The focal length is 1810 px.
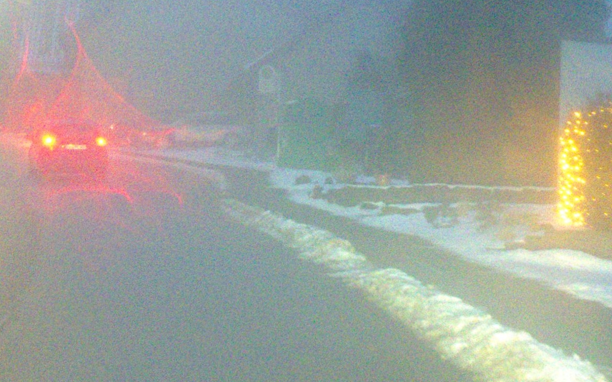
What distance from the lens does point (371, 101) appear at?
174 ft

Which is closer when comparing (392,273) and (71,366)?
(71,366)

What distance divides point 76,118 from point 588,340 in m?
31.7

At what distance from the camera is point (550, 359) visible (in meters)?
11.1

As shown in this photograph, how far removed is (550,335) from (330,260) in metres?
7.50

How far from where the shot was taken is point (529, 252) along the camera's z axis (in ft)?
70.0

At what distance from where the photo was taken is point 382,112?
2087 inches

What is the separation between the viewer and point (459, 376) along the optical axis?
1170cm

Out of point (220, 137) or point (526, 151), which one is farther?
point (220, 137)

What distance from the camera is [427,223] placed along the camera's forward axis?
27.5 m

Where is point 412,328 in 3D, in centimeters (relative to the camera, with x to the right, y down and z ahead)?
(84, 107, 1425)

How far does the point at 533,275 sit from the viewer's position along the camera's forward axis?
19508 millimetres

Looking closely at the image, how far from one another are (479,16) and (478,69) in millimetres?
1150

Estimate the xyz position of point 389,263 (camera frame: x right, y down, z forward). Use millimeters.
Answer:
(933, 807, 20412)

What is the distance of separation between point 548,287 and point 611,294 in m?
1.01

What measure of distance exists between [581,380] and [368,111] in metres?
42.6

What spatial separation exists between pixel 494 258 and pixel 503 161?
58.6ft

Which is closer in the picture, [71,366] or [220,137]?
[71,366]

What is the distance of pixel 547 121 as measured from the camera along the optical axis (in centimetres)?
3922

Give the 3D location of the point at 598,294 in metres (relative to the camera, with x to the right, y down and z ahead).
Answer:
(2.79, 0.98, 17.32)

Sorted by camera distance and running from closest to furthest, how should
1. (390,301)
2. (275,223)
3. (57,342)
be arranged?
(57,342) → (390,301) → (275,223)

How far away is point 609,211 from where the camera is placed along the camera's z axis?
23904 millimetres

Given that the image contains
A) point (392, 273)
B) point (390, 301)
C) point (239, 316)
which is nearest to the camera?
point (239, 316)
